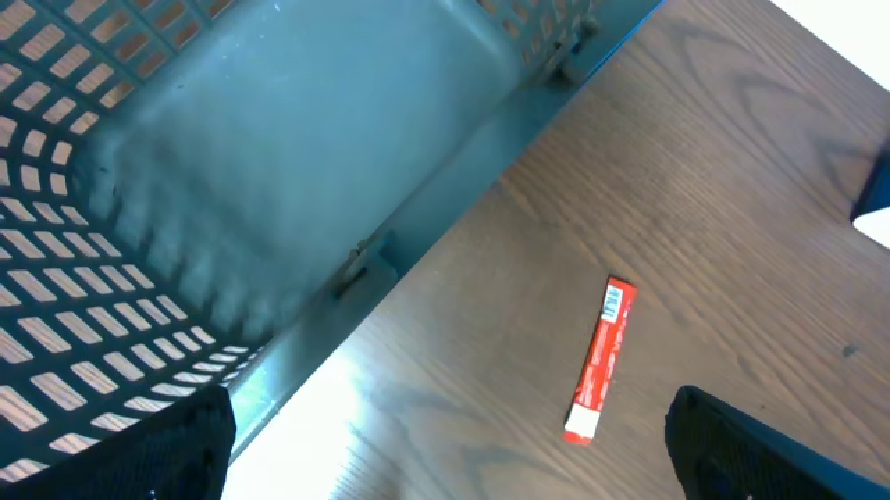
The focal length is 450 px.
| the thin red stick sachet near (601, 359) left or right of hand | right |
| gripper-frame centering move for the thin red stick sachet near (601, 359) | 14.6 cm to the right and 20.9 cm down |
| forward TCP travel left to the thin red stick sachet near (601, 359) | 26.9 cm |
